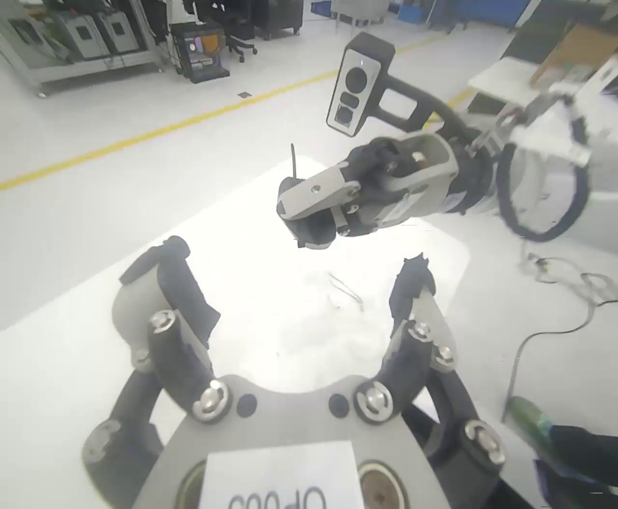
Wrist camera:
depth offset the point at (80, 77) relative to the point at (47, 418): 6.2 feet
